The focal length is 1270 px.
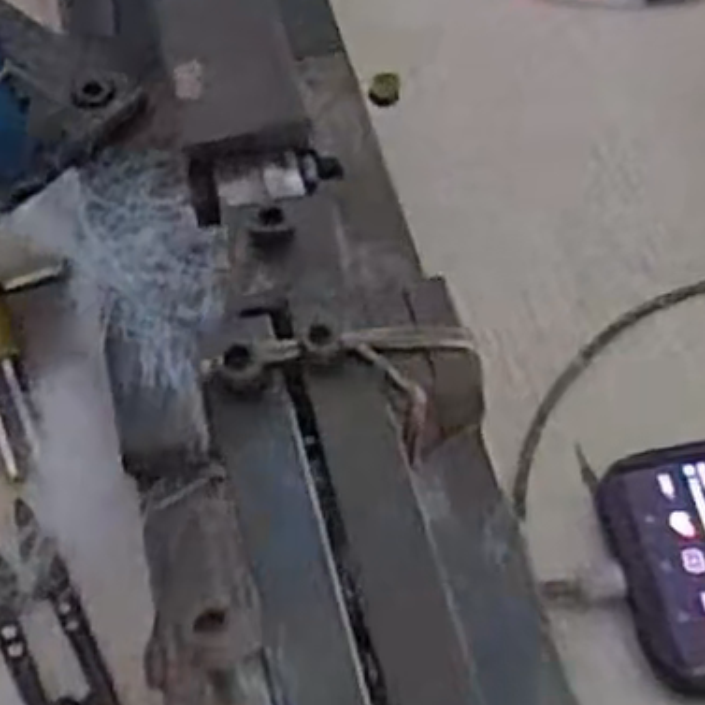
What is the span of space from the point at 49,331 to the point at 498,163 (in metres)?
0.182

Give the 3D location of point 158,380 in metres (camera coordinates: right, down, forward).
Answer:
(-0.057, 0.008, 0.378)

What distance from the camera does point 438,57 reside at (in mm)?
533

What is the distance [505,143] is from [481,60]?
0.052 m

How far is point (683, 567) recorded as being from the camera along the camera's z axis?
383 millimetres

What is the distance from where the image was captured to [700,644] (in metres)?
0.370

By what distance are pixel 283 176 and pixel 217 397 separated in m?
0.065

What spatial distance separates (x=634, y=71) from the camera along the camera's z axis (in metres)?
0.523

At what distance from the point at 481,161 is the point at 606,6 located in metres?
0.112

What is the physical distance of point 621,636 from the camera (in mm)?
376

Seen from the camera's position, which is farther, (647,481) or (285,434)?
(647,481)

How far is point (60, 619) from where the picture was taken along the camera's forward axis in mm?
391

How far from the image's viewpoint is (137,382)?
1.245 ft

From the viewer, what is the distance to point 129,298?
39.4cm

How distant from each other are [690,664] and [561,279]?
0.151 metres

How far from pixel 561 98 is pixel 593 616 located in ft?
0.757

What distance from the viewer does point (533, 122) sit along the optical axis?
510 millimetres

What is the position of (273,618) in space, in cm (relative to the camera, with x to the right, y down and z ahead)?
(-1.3, 4.6, 22.0)

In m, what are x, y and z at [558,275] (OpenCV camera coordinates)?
(0.075, -0.028, 0.460)
